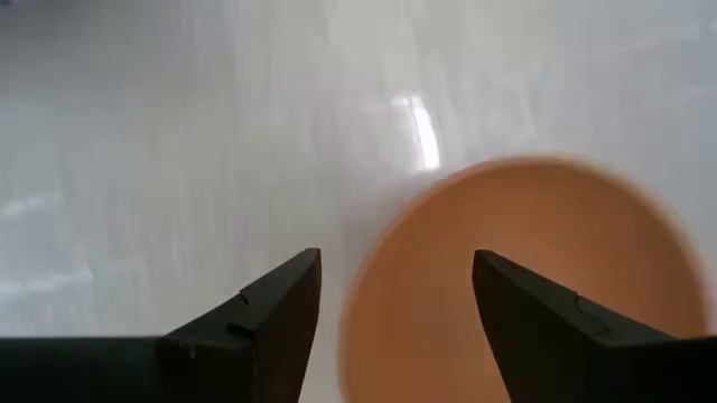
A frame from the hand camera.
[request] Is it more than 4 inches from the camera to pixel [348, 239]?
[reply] yes
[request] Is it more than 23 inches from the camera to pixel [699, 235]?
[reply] no
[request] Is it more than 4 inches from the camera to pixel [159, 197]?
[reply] yes
